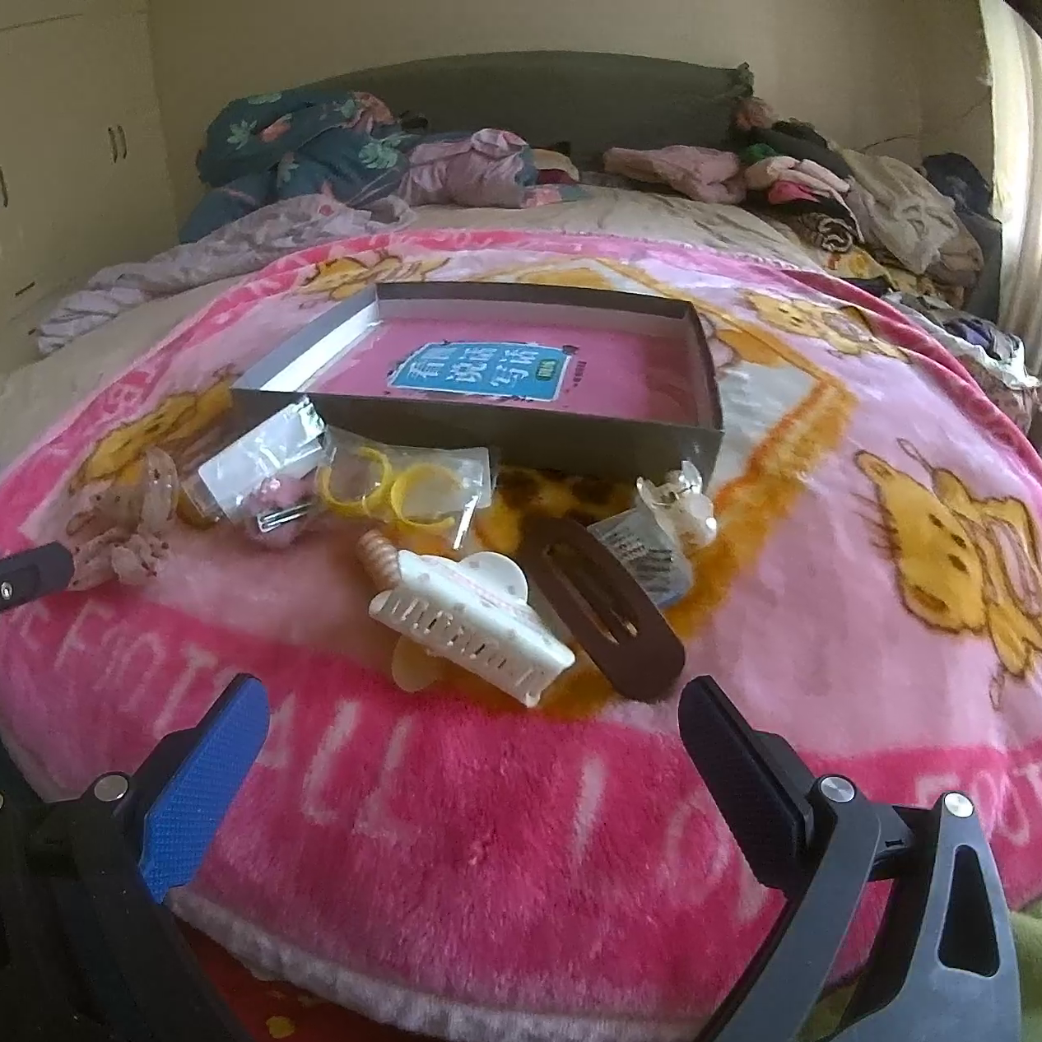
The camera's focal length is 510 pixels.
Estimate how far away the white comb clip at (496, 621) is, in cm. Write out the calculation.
Real span ≈ 7.2 cm
Edges: (398, 564), (570, 664)
Span in pixels = √((570 - 398)² + (664 - 564)²) = 199 px
Distance from the camera = focal length · real span / span in pixels = 510 · 7.2 / 199 = 18.5 cm
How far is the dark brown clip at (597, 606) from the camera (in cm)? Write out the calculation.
Real span ≈ 3.2 cm
Edges: (568, 628), (633, 579)
Span in pixels = √((633 - 568)² + (628 - 579)²) = 81 px
Distance from the camera = focal length · real span / span in pixels = 510 · 3.2 / 81 = 20.1 cm
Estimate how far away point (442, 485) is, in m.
0.239
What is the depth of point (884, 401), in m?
0.325
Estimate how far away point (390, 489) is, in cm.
23.5
